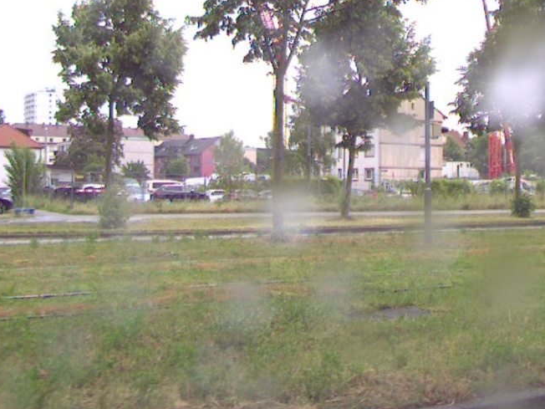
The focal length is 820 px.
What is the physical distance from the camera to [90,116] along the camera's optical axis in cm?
3044

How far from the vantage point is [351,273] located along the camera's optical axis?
1048 cm

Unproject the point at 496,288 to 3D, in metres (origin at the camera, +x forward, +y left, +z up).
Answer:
(9.47, -2.58, -0.93)

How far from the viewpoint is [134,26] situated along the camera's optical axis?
26580mm

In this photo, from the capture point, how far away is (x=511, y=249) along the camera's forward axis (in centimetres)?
1398

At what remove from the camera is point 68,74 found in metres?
27.2

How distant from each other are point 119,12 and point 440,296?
21854 mm

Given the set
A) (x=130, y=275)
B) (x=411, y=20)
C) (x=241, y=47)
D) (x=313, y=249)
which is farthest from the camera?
(x=411, y=20)

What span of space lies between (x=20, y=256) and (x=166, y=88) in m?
18.5

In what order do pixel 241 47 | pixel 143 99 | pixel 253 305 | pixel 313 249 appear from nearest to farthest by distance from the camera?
pixel 253 305 → pixel 313 249 → pixel 241 47 → pixel 143 99

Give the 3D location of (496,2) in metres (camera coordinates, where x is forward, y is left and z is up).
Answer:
(24.15, -6.66, 5.80)

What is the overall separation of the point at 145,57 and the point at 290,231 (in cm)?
1329

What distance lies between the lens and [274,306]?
26.4ft

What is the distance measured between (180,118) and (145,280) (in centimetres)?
2118

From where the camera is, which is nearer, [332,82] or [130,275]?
[130,275]

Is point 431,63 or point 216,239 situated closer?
point 216,239

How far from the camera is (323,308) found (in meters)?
7.96

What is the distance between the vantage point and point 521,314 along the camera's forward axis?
733cm

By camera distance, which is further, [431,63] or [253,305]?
[431,63]

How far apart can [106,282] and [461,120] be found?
104 feet

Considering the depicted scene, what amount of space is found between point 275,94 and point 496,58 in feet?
73.7

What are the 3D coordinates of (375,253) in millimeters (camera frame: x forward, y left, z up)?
(12862, -1614, -738)

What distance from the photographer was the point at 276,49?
18.6 metres
